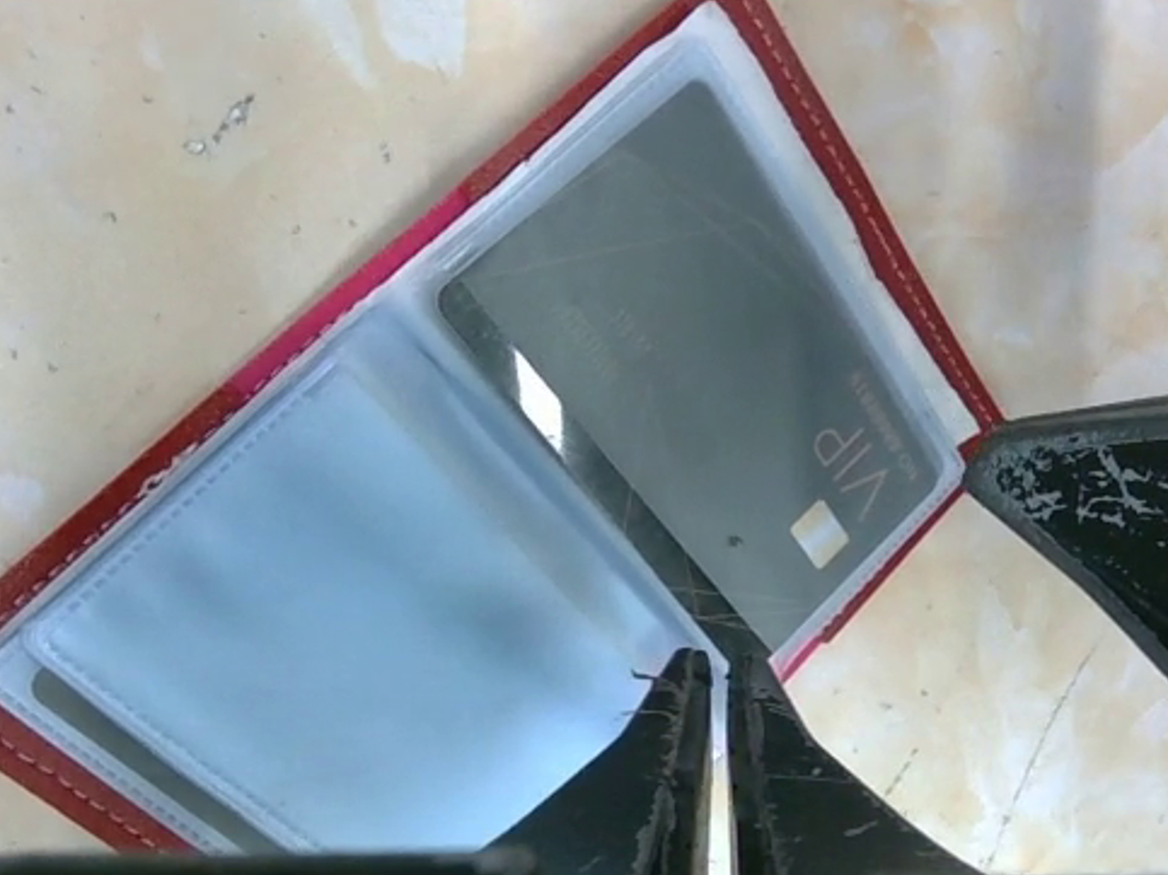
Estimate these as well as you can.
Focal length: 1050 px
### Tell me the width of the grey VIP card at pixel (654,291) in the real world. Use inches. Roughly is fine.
2

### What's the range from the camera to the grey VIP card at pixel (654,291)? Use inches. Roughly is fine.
6

